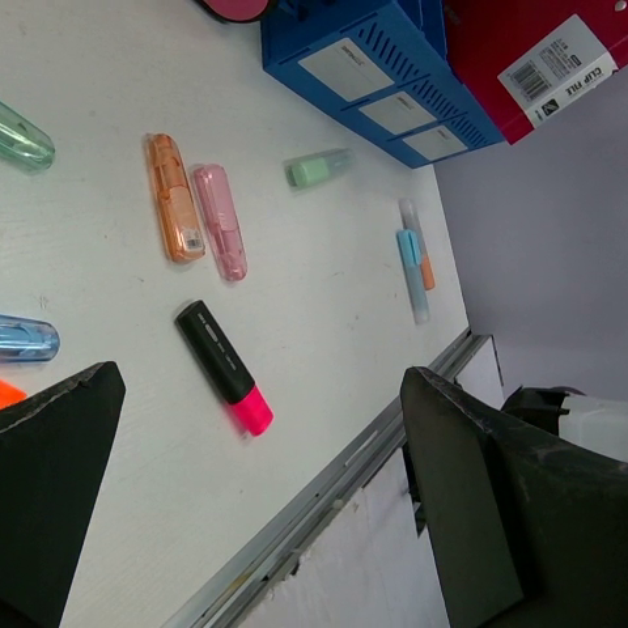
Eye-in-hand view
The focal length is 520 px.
Can I get the width of the black-and-pink highlighter at (223, 369)?
Answer:
Roughly 2.5 centimetres
